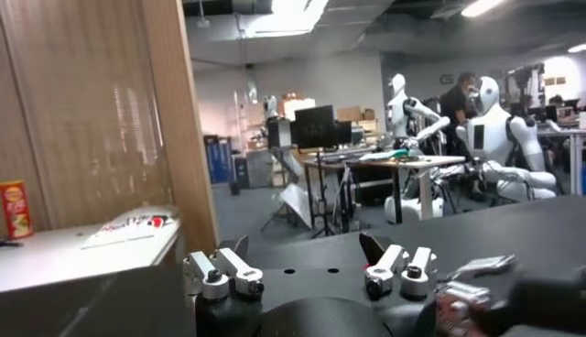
[request] In this image, is the dark monitor located at <316, 130> narrower than 0.49 m?
[reply] Yes.
[request] What distance is the dark monitor located at <316, 130> from the camera at?
[reply] Around 2.4 m.
